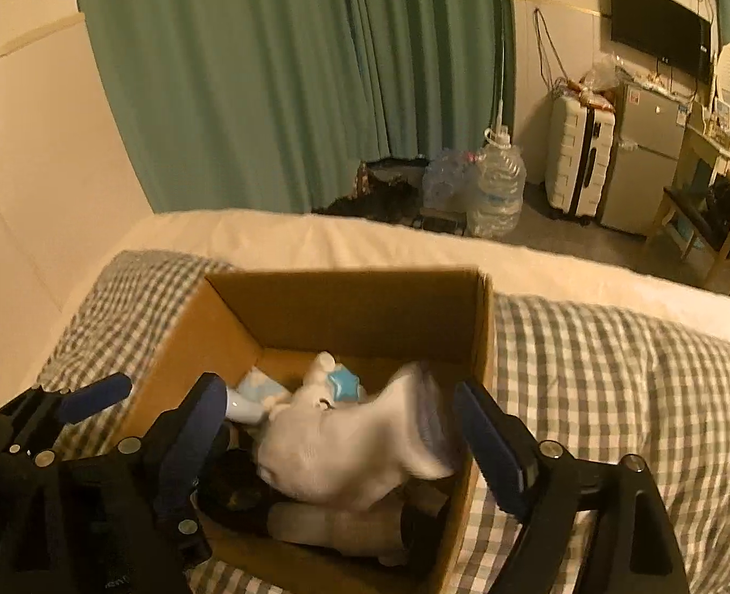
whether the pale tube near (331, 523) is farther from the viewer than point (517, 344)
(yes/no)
No.

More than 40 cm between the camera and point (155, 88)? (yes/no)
Yes.

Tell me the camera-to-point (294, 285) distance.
24.7 cm.

